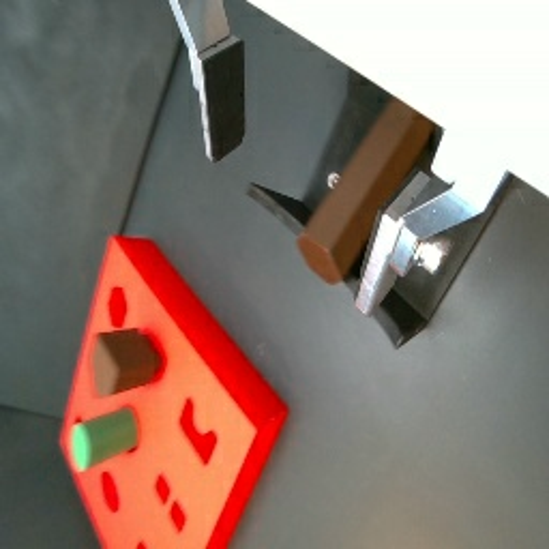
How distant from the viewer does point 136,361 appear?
28.6 centimetres

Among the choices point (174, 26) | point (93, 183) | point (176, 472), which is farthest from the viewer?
point (93, 183)

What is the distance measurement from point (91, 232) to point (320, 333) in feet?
1.028

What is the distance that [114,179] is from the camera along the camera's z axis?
403mm

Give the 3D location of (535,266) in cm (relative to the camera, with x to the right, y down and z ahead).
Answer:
(15.8, -0.4, 19.7)

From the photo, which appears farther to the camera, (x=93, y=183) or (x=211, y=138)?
(x=93, y=183)

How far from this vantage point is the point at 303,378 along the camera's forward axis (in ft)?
0.935

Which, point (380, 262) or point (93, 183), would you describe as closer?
point (380, 262)

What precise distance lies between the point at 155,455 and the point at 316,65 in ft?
0.992

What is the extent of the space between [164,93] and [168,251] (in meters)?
0.138

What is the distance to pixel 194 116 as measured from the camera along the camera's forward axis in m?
0.360

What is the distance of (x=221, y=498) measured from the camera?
27.1cm

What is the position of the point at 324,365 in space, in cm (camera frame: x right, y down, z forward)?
(4.6, 5.4, 27.4)

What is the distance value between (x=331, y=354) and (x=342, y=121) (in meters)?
0.138

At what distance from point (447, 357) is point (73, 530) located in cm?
47.6

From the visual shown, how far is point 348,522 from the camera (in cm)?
26.2

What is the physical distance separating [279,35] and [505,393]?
10.70 inches

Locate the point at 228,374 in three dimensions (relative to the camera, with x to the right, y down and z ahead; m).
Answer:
(-0.034, 0.062, 0.286)

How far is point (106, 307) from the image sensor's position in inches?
14.48

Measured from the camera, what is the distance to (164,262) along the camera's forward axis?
0.376 meters

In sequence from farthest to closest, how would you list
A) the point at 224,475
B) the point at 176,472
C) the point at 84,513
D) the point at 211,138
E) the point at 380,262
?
1. the point at 84,513
2. the point at 176,472
3. the point at 224,475
4. the point at 211,138
5. the point at 380,262

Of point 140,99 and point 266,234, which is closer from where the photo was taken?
point 266,234

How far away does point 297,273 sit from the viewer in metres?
0.289
